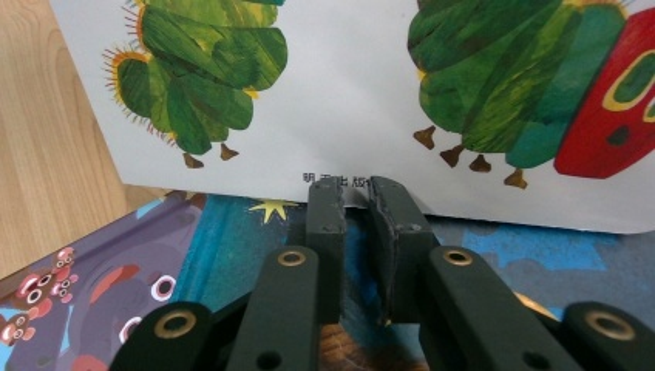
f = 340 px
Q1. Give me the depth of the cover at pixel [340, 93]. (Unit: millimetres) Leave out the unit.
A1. 83

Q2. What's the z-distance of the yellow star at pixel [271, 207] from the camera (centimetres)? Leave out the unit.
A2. 12.0

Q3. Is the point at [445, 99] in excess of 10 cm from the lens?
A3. no

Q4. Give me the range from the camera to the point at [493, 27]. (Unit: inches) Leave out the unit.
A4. 2.7

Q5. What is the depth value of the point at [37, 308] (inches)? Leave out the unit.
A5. 4.5

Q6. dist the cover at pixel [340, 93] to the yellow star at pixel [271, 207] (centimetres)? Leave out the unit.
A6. 5.4

